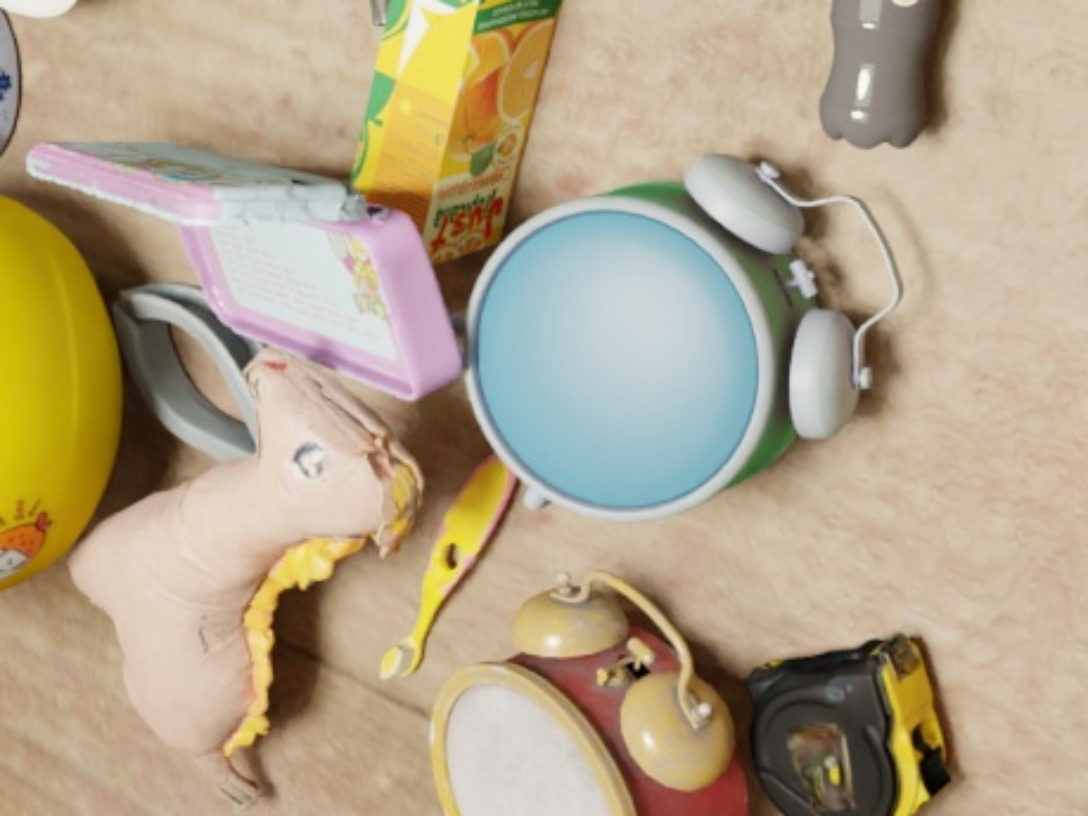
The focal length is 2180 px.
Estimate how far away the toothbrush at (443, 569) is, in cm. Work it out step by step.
Opposite edges: (505, 463), (382, 679)
Physical size across the line of sight ≈ 10.8 cm
Size in pixels = √((505 − 382)² + (679 − 463)²) = 249 px
Distance from the camera = focal length × physical size / size in pixels = 2180 × 10.8 / 249 = 94.6 cm
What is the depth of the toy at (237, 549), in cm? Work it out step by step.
Opposite edges: (385, 418), (138, 715)
Physical size across the line of sight ≈ 16.8 cm
Size in pixels = √((385 − 138)² + (715 − 418)²) = 386 px
Distance from the camera = focal length × physical size / size in pixels = 2180 × 16.8 / 386 = 94.9 cm
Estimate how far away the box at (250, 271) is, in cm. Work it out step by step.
Opposite edges: (25, 156), (453, 326)
Physical size across the line of sight ≈ 18.7 cm
Size in pixels = √((453 − 25)² + (326 − 156)²) = 461 px
Distance from the camera = focal length × physical size / size in pixels = 2180 × 18.7 / 461 = 88.4 cm
